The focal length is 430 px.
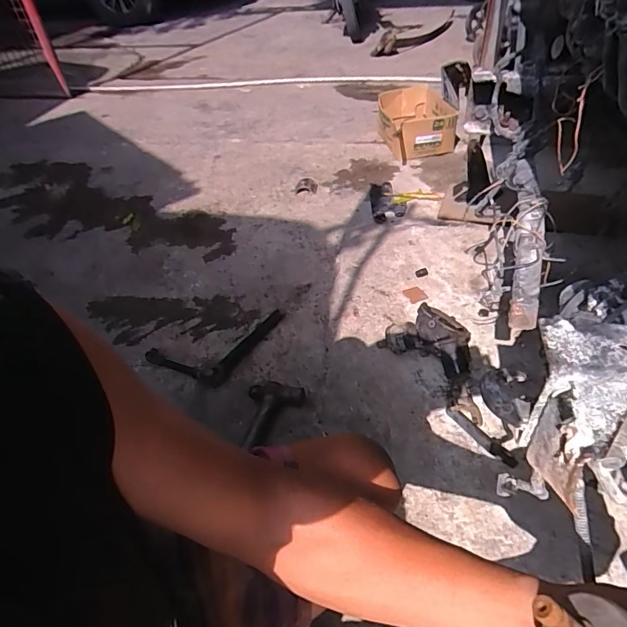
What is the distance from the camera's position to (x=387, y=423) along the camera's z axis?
831mm

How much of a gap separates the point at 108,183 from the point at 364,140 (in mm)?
1066

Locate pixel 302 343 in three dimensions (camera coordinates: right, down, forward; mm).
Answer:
(-27, 73, 1021)

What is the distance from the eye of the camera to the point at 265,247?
1318 mm

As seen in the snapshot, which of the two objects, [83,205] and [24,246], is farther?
[83,205]

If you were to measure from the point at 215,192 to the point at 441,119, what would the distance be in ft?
2.931

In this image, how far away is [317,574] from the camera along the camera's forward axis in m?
0.348

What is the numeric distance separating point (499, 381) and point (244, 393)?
0.643m

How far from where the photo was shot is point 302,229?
54.34 inches

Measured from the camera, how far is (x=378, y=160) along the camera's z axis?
169.8 centimetres

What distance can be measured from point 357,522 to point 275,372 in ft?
2.064

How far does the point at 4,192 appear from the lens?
1.736 m

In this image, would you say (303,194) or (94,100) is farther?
(94,100)

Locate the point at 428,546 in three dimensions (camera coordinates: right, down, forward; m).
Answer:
(0.097, 0.196, 0.358)

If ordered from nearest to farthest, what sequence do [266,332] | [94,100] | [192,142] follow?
1. [266,332]
2. [192,142]
3. [94,100]

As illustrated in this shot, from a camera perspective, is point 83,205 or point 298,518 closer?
point 298,518

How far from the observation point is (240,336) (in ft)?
3.466

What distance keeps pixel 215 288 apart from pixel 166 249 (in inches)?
10.74

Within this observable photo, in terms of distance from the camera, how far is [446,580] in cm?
34.3

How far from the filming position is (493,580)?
34.5cm

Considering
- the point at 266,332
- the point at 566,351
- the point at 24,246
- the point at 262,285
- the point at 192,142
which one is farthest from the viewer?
the point at 192,142

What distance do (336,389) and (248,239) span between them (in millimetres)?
647

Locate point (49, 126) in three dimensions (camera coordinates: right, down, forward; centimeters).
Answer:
(-129.7, -91.9, 208.9)
